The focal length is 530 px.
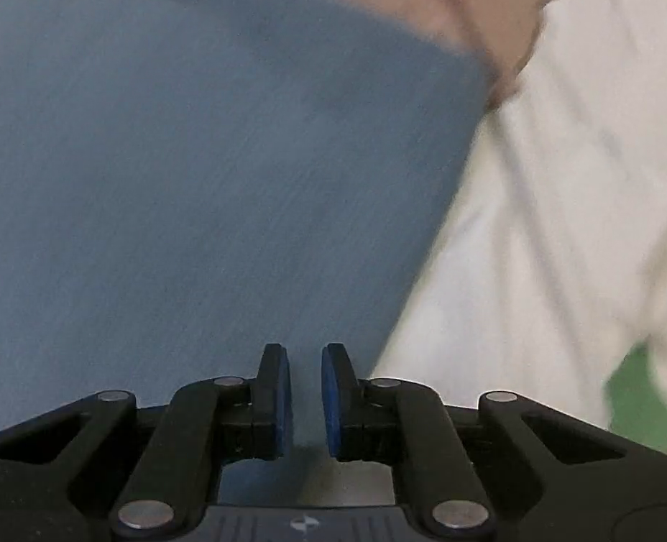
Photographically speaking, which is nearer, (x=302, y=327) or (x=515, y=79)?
(x=302, y=327)

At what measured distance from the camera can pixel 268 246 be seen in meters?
0.177

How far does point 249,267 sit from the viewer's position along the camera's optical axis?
6.90 inches

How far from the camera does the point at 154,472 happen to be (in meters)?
0.067

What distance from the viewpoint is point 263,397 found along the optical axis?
10.0cm

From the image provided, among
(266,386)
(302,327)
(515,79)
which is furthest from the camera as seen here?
(515,79)

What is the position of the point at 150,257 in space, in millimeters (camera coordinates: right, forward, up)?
(-62, 173, 4)

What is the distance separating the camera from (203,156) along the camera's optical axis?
0.598 ft

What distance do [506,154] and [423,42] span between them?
5.6 centimetres

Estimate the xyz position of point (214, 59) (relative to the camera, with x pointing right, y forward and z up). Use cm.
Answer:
(-4.6, 19.4, 8.2)

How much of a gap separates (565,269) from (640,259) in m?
0.040

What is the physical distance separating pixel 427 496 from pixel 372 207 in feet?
0.427

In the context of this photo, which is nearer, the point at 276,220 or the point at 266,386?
the point at 266,386

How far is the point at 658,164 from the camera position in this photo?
0.204 m

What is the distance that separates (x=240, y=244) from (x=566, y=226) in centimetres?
12.4

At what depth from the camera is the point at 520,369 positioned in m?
0.173

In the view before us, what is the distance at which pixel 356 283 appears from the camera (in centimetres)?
17.7

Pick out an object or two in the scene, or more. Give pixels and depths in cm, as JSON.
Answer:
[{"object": "jeans", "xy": [62, 120], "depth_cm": 18.2}]
